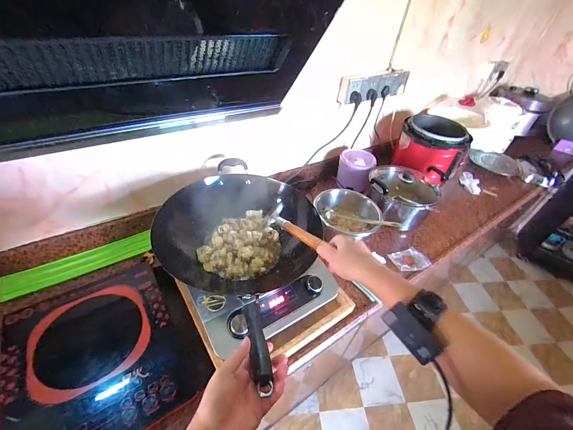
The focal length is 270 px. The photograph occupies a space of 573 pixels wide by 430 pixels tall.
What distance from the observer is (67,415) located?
1.659ft

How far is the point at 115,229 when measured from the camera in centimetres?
82.1

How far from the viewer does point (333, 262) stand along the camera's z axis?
44.8cm

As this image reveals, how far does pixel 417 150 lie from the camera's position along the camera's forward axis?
3.894ft

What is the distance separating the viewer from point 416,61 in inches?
46.37

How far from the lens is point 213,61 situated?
1.877 ft

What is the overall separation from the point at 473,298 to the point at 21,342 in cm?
224.7

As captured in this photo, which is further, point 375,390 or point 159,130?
point 375,390

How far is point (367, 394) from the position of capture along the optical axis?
1326 mm

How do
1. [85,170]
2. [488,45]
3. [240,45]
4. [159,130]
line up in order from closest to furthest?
[240,45]
[85,170]
[159,130]
[488,45]

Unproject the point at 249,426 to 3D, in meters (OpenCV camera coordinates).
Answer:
(-0.048, 0.272, 0.344)

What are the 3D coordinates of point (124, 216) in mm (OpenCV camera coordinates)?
(-498, 4, 823)

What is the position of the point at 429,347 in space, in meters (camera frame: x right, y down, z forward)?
(0.171, 0.158, 0.320)

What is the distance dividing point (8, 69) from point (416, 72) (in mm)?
1350

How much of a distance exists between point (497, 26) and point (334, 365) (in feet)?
6.421

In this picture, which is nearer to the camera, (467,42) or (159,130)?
(159,130)

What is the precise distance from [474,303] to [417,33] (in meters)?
1.697

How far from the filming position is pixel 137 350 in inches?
23.90

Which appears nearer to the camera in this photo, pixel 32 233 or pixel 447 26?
pixel 32 233

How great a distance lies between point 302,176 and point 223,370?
87.0 cm

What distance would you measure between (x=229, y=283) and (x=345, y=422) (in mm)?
1035

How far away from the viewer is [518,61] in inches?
72.18

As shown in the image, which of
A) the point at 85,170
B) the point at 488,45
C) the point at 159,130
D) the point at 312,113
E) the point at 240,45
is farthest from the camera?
the point at 488,45
